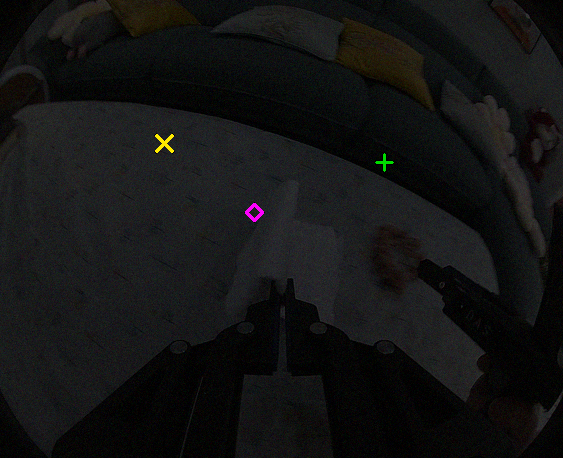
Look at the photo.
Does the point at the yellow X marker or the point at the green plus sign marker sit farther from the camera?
point at the green plus sign marker
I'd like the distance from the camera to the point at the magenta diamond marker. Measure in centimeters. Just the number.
20
